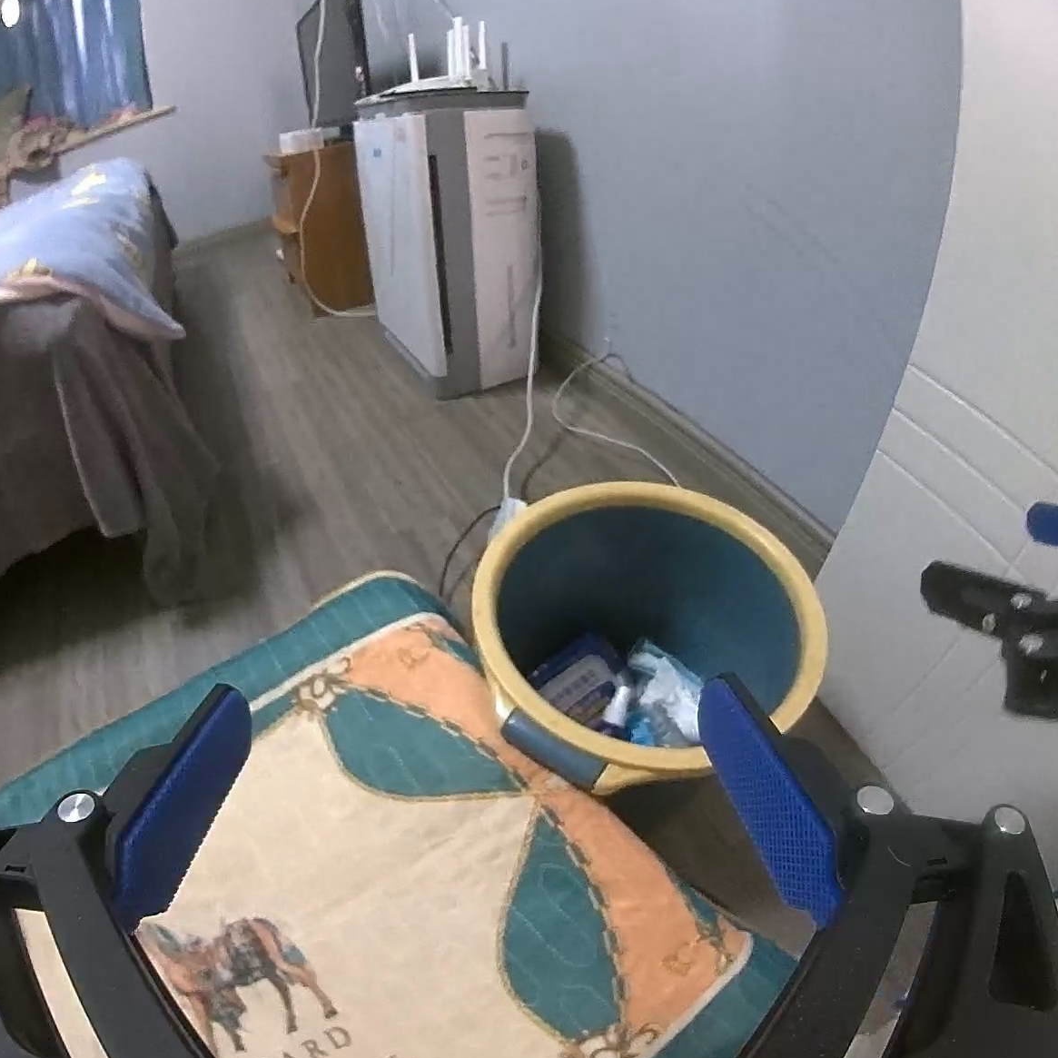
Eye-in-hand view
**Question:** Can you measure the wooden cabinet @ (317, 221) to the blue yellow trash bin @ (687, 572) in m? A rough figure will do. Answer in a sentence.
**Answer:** The segment joining the wooden cabinet @ (317, 221) and the blue yellow trash bin @ (687, 572) has a length of 1.35 m.

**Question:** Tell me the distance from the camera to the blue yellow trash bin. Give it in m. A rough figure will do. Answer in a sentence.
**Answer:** The blue yellow trash bin is at a depth of 0.48 m.

